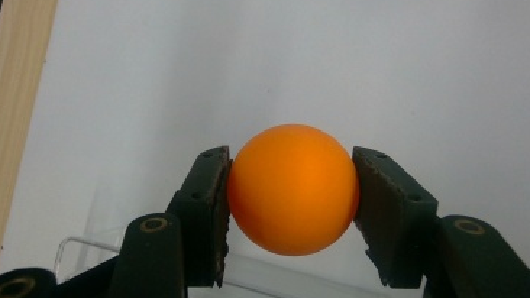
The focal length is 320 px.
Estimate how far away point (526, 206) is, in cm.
25.0
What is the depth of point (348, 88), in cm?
28.1
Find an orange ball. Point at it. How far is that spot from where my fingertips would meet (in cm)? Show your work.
Where the fingertips would meet: at (290, 172), depth ≈ 11.4 cm
Orange ball: at (291, 182), depth ≈ 7.6 cm
Ahead = object depth - fingertip depth = 7.6 - 11.4 = -3.8 cm
Right of the fingertips ≈ -0.3 cm
Down from the fingertips ≈ 0.0 cm
Distance = sqrt(ahead^2 + right^2 + down^2) = sqrt((-3.8)^2 + (-0.3)^2 + 0.0^2) = 3.8 cm
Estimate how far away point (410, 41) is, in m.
0.274
